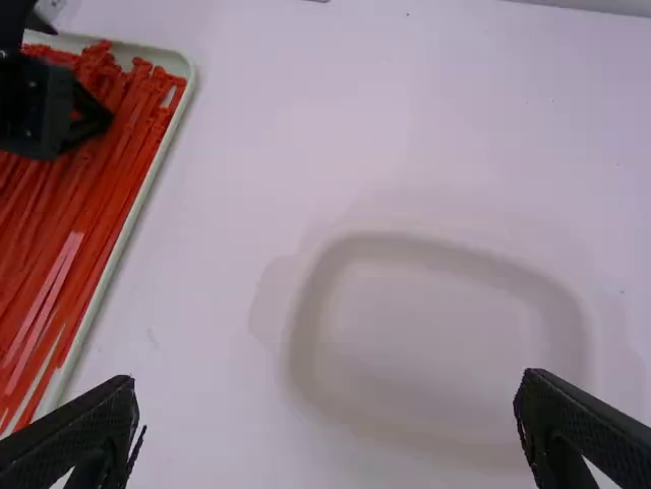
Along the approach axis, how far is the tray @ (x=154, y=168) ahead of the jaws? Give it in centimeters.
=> Roughly 26.3 centimeters.
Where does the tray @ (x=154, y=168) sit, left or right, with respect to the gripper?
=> Left, that's it.
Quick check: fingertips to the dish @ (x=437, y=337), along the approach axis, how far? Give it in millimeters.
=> 160 millimeters more.
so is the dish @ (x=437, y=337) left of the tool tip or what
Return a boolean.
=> false
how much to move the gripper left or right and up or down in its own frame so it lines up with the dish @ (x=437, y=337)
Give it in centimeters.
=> Move the gripper 7.8 centimeters to the right and 10.9 centimeters down.
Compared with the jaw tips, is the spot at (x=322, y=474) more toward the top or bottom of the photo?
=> The spot at (x=322, y=474) is closer to the bottom edge than the jaw tips.
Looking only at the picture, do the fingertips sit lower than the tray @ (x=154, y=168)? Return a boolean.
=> True.
